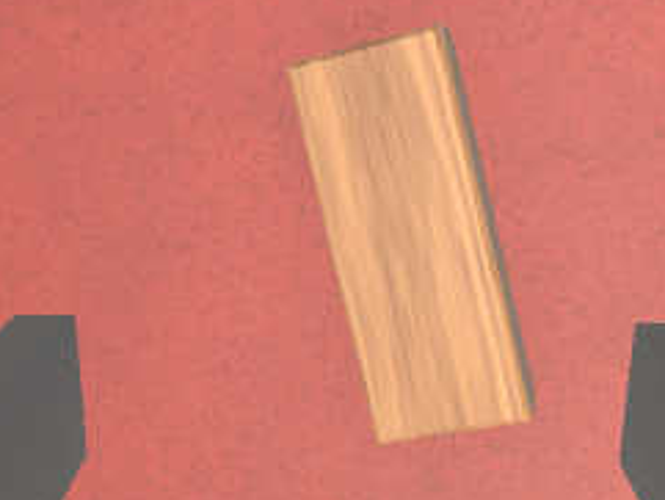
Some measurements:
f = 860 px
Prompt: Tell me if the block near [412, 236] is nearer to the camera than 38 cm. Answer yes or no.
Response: Yes

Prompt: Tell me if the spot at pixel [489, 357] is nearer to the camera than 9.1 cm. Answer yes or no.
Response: No

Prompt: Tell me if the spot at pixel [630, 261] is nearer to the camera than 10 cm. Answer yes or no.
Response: No

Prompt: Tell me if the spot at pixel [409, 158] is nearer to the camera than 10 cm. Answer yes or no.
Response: No

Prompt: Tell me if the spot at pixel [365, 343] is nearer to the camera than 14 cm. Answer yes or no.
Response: No

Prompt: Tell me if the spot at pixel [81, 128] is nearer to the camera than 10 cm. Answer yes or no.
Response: No

